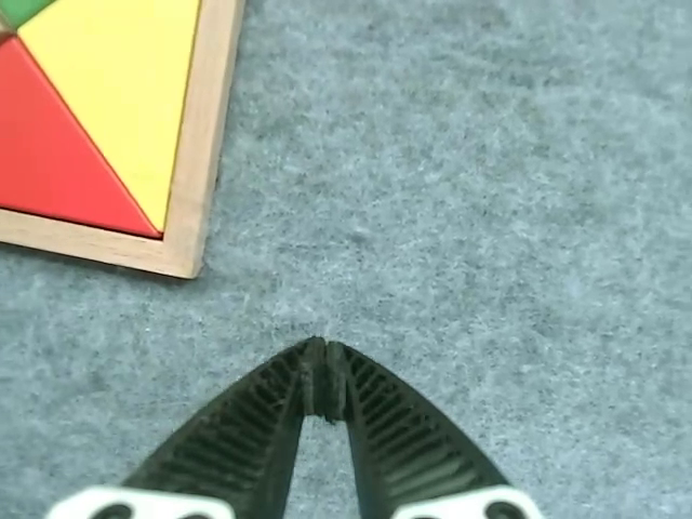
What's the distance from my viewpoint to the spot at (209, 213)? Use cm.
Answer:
15.6
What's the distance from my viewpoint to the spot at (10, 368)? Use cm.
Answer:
16.3
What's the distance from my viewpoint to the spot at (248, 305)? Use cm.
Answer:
16.1
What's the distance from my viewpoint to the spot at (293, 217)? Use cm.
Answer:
15.7
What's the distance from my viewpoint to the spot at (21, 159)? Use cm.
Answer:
14.5
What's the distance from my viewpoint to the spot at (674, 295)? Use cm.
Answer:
16.1
